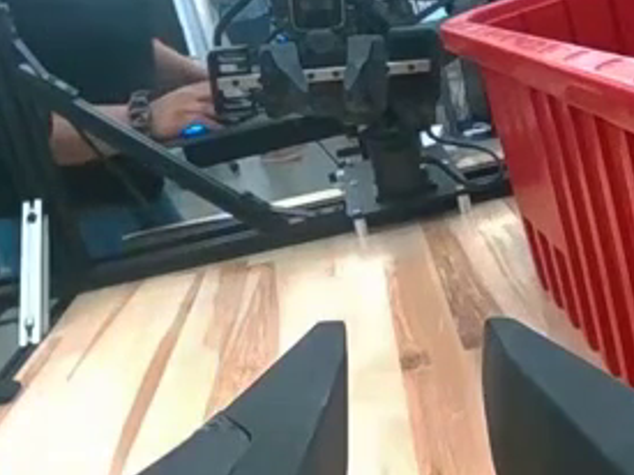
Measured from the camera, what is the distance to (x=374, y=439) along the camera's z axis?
1.401 ft

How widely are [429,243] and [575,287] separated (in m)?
0.27

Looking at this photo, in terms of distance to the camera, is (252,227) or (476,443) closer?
(476,443)

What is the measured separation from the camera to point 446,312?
1.797 ft

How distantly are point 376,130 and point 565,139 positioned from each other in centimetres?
43.0

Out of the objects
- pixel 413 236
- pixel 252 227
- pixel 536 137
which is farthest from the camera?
pixel 252 227

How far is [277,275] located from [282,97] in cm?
18.4

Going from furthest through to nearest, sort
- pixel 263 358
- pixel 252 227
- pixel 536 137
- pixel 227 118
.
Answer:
1. pixel 252 227
2. pixel 227 118
3. pixel 263 358
4. pixel 536 137

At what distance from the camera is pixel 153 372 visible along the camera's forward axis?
580 millimetres

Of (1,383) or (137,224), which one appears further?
(137,224)

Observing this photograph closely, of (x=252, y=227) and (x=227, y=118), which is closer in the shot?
(x=227, y=118)

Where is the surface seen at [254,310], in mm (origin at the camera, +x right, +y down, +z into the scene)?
(-52, 61, 641)

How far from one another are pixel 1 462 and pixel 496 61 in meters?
0.41

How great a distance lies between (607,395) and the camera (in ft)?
0.26

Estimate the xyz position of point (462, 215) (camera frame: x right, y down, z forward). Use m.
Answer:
(0.143, -0.022, 0.733)

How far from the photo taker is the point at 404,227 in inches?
29.09

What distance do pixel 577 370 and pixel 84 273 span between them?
30.40 inches

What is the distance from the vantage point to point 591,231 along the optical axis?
335 millimetres

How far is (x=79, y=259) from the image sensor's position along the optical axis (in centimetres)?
80.2

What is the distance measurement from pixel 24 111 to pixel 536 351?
735 millimetres

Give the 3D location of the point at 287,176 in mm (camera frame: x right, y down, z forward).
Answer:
(-38, -79, 968)

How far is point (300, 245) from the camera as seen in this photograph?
0.76 m

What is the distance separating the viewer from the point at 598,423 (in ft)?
0.24
